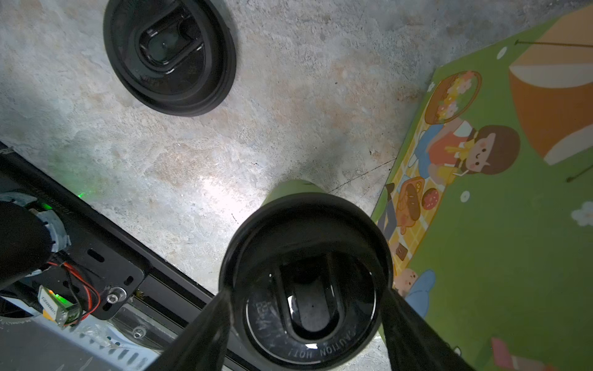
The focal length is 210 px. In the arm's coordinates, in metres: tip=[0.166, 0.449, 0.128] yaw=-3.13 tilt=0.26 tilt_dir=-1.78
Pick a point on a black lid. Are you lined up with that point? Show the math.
Black lid: pixel (170, 47)
Where the gripper would land: (302, 302)
Offset right in the picture ≈ -0.090 m
Offset up in the picture ≈ 0.126 m
Picture right, in the arm's axes = (cos(yaw), sin(yaw)) = (cos(-3.13), sin(-3.13)) = (-1.000, -0.012)
Picture up, in the arm's axes = (-sin(yaw), cos(yaw)) = (0.012, -1.000)
Move = offset right × picture right + offset up × picture up = -0.090 × (-1.000, -0.012) + 0.126 × (0.012, -1.000) = (0.092, -0.125) m
Goal = tip + move = (0.166, 0.449) + (0.092, -0.125) = (0.258, 0.324) m
Distance to move = √(0.092² + (-0.125)²) = 0.155 m
Lined up (within 0.02 m)? 0.155 ≥ 0.02, so no
